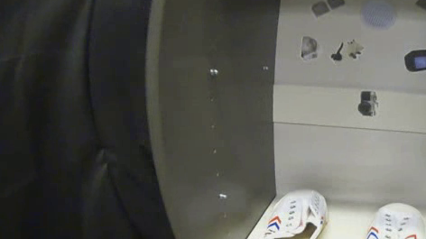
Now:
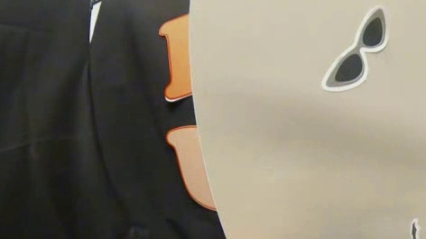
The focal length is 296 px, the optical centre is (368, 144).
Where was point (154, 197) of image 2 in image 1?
[128, 123]
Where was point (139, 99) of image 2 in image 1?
[136, 23]
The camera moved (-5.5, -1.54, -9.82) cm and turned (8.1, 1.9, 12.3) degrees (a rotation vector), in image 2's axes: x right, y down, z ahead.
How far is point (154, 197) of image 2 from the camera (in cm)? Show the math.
Match in image 1: (128, 123)
Lens distortion: too large to triangulate
Depth by eye ≈ 70.6 cm
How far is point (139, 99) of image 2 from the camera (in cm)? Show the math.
Match in image 1: (136, 23)
Lens distortion: too large to triangulate
Depth by eye ≈ 69.5 cm
